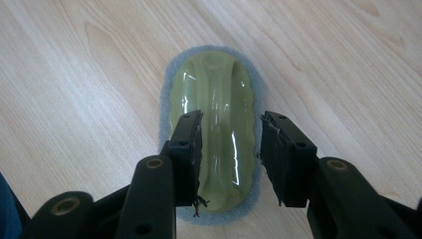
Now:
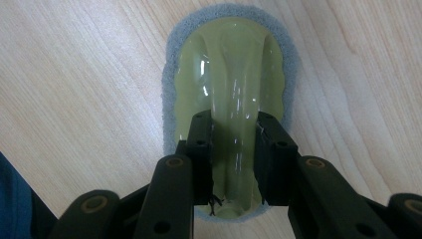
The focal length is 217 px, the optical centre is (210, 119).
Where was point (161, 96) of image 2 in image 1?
[155, 117]
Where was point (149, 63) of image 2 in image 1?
[145, 93]
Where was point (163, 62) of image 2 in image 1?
[156, 91]
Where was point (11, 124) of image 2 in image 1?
[23, 156]
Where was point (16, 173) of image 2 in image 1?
[18, 206]
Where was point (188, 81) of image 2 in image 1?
[175, 95]
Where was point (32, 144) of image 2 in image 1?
[39, 173]
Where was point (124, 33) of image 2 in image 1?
[125, 73]
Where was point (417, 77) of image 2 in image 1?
[351, 83]
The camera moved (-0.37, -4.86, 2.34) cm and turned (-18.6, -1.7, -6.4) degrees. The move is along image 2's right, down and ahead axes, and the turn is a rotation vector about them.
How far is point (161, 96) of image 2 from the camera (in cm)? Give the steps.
In image 1: (155, 117)
Lens distortion: small
Corrected for the turn = (155, 117) rotated by (18.6, 1.7, 6.4) degrees = (163, 38)
Parallax in y = 38 - 96 = -58 px
Pixels from centre = 38 - 119 = -81 px
Depth = (focal length · move down - pixels from centre · move ahead) / parallax = (217 · (-4.86) - (-81) · 2.34) / (-58) = (-1054.62 - (-189.54)) / (-58) = -865.08 / (-58) = 14.9 cm
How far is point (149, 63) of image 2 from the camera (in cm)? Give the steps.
In image 1: (145, 93)
Lens distortion: small
Corrected for the turn = (145, 93) rotated by (18.6, 1.7, 6.4) degrees = (153, 9)
Parallax in y = 9 - 63 = -54 px
Pixels from centre = 9 - 119 = -110 px
Depth = (focal length · move down - pixels from centre · move ahead) / parallax = (217 · (-4.86) - (-110) · 2.34) / (-54) = (-1054.62 - (-257.4)) / (-54) = -797.22 / (-54) = 14.8 cm
